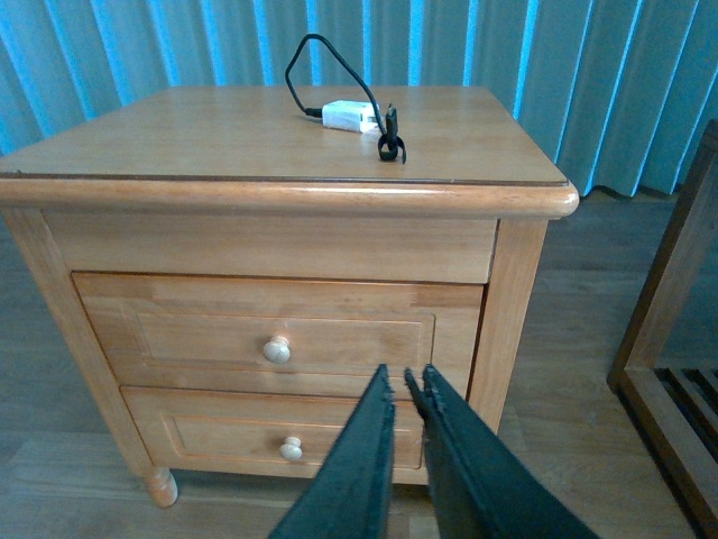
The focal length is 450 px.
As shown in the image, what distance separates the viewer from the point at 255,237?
14.35 inches

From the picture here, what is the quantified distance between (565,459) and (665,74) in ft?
4.01

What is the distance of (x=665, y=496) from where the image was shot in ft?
2.08

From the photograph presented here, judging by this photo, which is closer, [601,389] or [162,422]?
[162,422]

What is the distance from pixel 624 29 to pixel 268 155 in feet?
4.44

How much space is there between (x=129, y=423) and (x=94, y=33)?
1.23 meters

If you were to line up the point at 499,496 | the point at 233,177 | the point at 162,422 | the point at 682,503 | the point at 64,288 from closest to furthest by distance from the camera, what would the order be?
the point at 499,496 → the point at 233,177 → the point at 64,288 → the point at 162,422 → the point at 682,503

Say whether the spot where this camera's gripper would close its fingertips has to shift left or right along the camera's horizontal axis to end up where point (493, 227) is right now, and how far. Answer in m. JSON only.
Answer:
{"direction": "right", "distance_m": 0.094}

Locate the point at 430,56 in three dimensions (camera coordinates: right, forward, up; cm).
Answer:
(21.2, 133.7, 65.8)

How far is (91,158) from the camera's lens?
1.241ft

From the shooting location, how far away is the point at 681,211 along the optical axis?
60.6 cm

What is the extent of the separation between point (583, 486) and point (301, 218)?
0.60m

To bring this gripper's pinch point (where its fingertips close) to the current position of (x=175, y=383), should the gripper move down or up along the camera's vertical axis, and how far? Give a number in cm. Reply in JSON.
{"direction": "down", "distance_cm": 9.2}

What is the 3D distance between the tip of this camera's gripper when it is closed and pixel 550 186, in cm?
26.8

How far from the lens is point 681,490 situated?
62.1cm

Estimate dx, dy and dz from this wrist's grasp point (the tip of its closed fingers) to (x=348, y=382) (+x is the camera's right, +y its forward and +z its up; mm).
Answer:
(-19, 350, -85)

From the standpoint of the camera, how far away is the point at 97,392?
488 millimetres

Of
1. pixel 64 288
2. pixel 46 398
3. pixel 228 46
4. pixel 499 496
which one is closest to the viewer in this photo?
pixel 499 496

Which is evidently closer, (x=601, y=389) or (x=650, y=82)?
(x=601, y=389)

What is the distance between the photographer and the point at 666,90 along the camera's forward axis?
1323 mm

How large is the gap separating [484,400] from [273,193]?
0.951ft

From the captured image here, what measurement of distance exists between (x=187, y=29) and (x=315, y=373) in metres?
1.23

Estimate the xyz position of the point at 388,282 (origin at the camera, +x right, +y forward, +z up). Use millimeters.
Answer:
(25, 383, -6)

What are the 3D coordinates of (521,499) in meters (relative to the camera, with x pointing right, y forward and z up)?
(0.022, 0.062, -0.031)

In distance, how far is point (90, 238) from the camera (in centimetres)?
37.9

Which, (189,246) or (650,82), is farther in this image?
(650,82)

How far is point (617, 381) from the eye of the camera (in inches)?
31.23
